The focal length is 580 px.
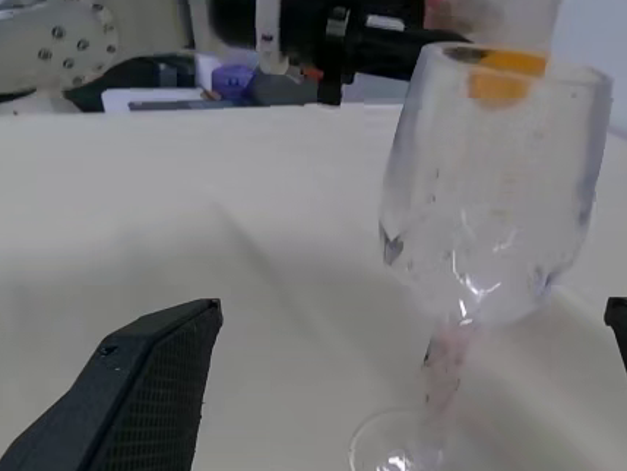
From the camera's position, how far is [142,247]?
0.409 m

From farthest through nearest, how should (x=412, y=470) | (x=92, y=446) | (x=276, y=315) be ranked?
(x=276, y=315) → (x=412, y=470) → (x=92, y=446)

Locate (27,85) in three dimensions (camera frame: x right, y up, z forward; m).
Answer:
(-0.137, 0.072, 0.289)

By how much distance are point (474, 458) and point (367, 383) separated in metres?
0.066

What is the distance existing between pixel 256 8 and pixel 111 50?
0.076 metres

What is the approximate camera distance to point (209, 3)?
28.5 cm

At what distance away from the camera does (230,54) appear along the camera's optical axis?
1.002ft

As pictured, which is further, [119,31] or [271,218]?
[271,218]

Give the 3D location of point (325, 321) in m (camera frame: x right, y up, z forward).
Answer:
(0.007, -0.051, 0.342)

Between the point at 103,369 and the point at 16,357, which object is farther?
the point at 16,357

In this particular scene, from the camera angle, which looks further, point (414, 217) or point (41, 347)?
point (41, 347)

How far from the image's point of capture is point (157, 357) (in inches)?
3.00

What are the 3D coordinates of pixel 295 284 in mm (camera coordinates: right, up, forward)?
(-11, -32, 378)

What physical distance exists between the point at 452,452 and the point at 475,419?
2.6 centimetres

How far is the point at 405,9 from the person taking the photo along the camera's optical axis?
0.895ft

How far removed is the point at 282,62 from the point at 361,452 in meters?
0.187

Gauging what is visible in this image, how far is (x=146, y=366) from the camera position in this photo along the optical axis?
0.241ft

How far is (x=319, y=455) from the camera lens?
0.252m

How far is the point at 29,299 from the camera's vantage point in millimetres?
348

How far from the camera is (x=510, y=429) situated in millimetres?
269

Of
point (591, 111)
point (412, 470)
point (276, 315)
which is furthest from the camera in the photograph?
point (276, 315)

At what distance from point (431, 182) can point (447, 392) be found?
9.2cm

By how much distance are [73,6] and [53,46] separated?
0.021 metres
